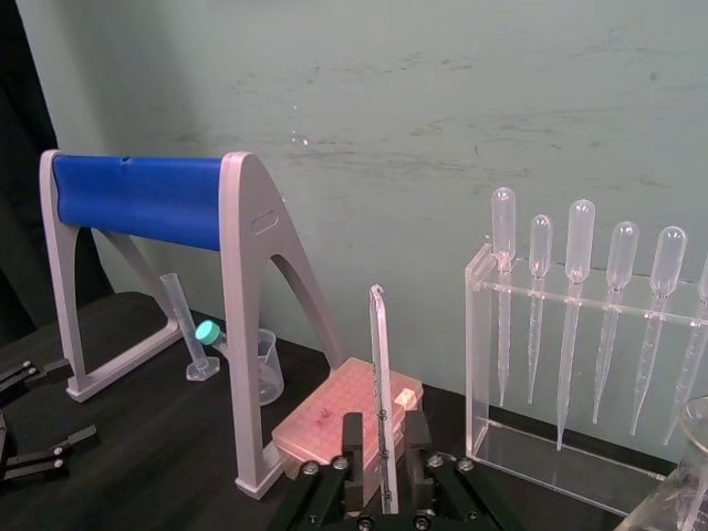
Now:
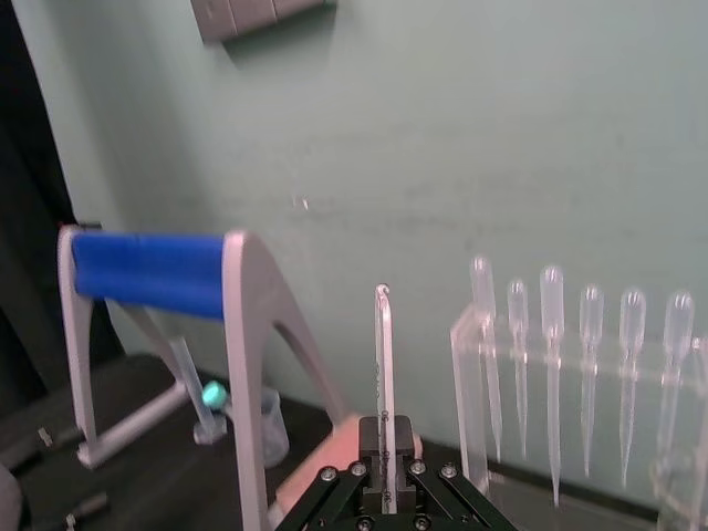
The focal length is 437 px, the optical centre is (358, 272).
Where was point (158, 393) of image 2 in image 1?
[149, 329]
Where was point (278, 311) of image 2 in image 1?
[278, 243]
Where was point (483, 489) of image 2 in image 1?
[482, 434]
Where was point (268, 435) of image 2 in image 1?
[263, 375]
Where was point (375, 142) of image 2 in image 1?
[384, 73]
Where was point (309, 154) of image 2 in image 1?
[311, 86]
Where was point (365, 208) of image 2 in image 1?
[369, 147]
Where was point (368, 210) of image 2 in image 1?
[373, 150]
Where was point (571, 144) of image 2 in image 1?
[598, 80]
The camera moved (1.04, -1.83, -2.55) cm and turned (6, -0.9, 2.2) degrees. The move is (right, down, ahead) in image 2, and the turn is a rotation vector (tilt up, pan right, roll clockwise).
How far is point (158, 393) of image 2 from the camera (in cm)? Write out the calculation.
In image 1: (149, 329)
Lens distortion: small
Corrected for the turn = (149, 329) rotated by (-6, 0.9, -2.2) degrees = (156, 384)
Shift in y = 384 - 393 = -9 px, too small to triangulate
Depth by eye ≈ 65.5 cm
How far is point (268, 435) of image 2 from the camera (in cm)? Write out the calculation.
In image 1: (263, 375)
Lens distortion: small
Corrected for the turn = (263, 375) rotated by (-6, 0.9, -2.2) degrees = (272, 428)
Shift in y = 428 - 435 = -7 px, too small to triangulate
Depth by eye ≈ 48.6 cm
